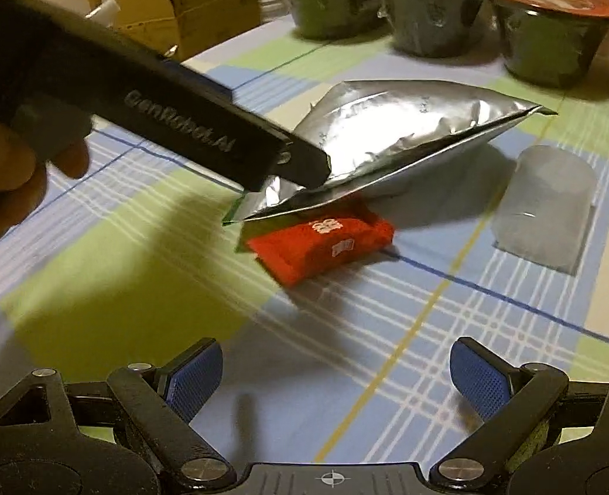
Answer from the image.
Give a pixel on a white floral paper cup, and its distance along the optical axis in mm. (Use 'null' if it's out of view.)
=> null
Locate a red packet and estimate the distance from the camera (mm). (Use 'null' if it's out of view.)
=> [321, 244], 214 mm
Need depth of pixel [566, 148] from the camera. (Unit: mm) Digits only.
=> 287
